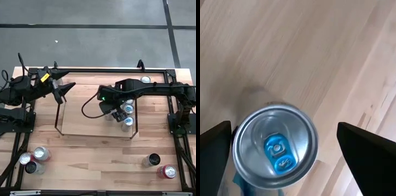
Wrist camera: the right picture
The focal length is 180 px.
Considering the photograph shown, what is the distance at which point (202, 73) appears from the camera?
0.202m

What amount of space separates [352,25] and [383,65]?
0.393ft

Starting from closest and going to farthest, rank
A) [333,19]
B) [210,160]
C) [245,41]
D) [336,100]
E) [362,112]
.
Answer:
[210,160] < [245,41] < [333,19] < [336,100] < [362,112]

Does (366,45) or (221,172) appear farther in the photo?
(366,45)

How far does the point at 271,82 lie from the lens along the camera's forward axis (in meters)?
0.233

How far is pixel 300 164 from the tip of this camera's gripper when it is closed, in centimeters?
2.6

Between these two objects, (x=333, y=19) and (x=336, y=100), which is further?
(x=336, y=100)

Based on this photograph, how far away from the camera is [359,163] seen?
0.089m

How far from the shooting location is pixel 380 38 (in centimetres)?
33.3

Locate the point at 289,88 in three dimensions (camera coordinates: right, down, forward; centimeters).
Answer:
(-1.2, -1.3, 24.3)

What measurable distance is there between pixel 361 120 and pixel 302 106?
0.472 feet

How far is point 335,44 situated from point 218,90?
0.564ft

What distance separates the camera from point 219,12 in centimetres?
20.0

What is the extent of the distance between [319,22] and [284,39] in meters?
0.054

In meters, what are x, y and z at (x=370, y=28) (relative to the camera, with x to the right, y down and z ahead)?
(0.123, -0.121, 0.324)

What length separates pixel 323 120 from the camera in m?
0.316

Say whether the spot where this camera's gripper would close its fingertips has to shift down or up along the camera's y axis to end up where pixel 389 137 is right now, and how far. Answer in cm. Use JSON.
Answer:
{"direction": "down", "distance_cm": 5.9}

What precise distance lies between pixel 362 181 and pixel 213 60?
0.649ft

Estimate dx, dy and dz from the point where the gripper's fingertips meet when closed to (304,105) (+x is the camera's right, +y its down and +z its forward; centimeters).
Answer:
(1.4, -0.8, 14.4)

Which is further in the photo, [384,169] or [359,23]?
[359,23]

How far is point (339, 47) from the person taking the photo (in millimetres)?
260

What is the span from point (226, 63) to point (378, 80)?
0.879 feet

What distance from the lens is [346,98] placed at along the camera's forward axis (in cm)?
32.5

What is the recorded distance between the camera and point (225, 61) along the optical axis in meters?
0.210

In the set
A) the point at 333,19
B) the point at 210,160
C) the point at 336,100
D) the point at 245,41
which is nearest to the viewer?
the point at 210,160

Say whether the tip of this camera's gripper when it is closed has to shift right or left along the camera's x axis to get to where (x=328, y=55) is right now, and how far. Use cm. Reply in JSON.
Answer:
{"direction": "right", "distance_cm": 4.8}

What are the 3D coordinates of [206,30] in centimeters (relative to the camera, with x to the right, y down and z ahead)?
(-11.0, -8.1, 19.8)
